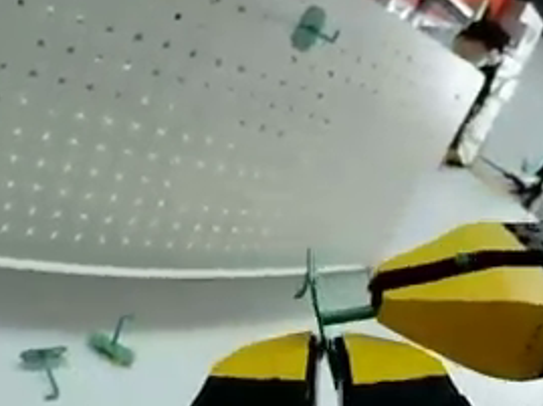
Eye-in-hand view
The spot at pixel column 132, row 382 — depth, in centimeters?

34.7

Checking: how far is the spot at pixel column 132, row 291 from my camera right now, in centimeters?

44.5

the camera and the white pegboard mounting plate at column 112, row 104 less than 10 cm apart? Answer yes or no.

no

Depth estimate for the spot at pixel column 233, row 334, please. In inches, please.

18.1

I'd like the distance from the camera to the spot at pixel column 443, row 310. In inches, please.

3.8

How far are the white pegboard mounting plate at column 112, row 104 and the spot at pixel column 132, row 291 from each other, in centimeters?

20.8

